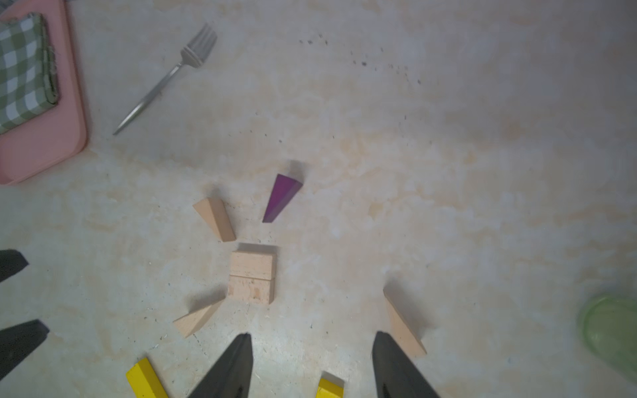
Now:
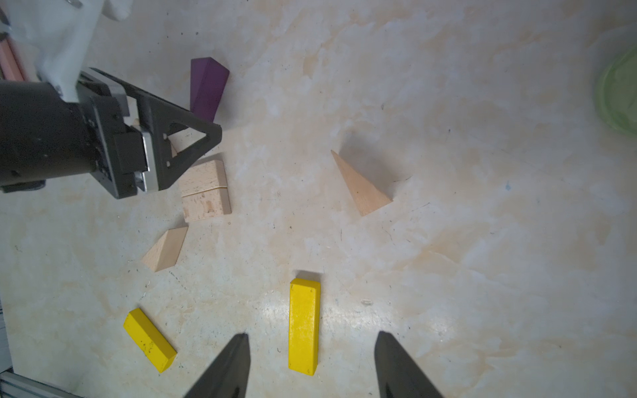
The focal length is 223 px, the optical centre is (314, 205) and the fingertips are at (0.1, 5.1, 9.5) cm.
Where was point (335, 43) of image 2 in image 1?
[399, 202]
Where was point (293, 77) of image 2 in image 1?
[358, 212]
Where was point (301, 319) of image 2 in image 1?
out of view
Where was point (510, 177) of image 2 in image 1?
[512, 355]
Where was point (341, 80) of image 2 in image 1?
[399, 232]
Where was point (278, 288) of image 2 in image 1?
[302, 382]
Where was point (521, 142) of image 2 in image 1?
[523, 331]
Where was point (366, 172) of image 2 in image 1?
[403, 311]
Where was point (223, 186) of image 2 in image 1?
[272, 278]
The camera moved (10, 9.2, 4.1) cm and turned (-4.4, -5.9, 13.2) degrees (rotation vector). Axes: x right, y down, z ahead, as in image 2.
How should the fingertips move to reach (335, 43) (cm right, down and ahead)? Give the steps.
Same point in image 1: (399, 202)
Lens distortion: small, but non-square pixels can throw off triangulation
Depth by eye ≈ 20.6 cm
Right of the camera ≈ 1.9 cm
Down from the camera ≈ -13.9 cm
From the fingertips = (right, down, depth) - fingertips = (1.9, -13.9, 20.6) - (0.1, 5.1, 9.5) = (1.8, -19.0, 11.1) cm
Would closing now pinch that exact spot? no
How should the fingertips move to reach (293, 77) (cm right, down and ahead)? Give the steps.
Same point in image 1: (358, 212)
Lens distortion: small, but non-square pixels can throw off triangulation
Depth by eye ≈ 22.3 cm
Right of the camera ≈ -2.1 cm
Down from the camera ≈ -11.9 cm
From the fingertips = (right, down, depth) - fingertips = (-2.1, -11.9, 22.3) - (0.1, 5.1, 9.5) = (-2.2, -17.0, 12.8) cm
Would closing now pinch that exact spot? no
